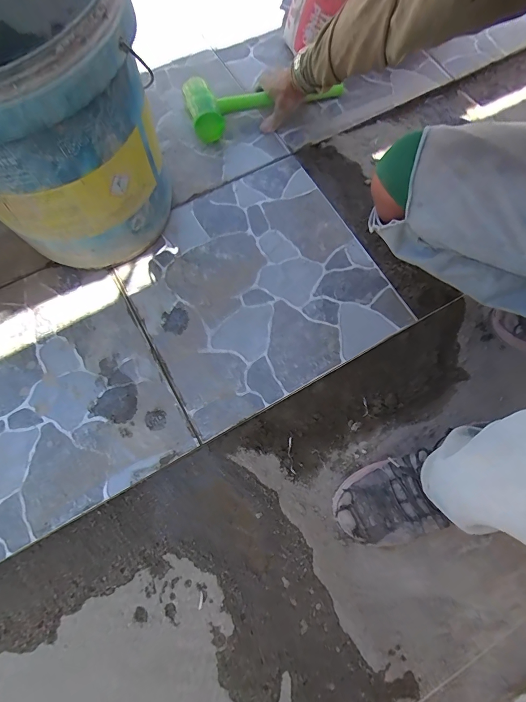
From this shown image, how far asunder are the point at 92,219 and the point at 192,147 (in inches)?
12.03

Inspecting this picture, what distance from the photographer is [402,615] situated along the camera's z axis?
1.562 feet

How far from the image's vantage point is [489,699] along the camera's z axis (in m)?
0.45

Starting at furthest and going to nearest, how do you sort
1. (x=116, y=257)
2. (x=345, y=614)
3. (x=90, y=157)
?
(x=116, y=257) > (x=345, y=614) > (x=90, y=157)

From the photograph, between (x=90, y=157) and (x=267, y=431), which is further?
(x=267, y=431)

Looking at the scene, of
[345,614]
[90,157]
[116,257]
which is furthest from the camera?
[116,257]

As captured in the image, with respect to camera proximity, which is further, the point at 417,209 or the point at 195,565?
the point at 195,565

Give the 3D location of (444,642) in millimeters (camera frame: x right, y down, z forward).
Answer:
(244, 391, 468)

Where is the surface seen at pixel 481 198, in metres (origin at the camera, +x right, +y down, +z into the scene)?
(0.248, -0.173, 0.394)

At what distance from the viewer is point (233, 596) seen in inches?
18.52

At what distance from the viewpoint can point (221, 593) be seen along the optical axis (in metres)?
0.47

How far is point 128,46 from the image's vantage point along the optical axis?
1.249ft

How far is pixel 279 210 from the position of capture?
643 millimetres

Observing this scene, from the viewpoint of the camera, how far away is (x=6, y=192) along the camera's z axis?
418mm

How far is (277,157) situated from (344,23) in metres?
0.25

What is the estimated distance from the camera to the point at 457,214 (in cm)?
41.2

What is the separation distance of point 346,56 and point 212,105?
11.42 inches

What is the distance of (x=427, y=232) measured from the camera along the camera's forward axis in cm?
43.9

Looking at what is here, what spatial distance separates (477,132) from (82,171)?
1.549ft

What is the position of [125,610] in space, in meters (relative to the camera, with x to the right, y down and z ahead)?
(-0.183, 0.346, 0.464)

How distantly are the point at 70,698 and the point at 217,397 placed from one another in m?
0.42

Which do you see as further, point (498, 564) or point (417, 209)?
point (498, 564)

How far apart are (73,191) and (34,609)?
0.55m
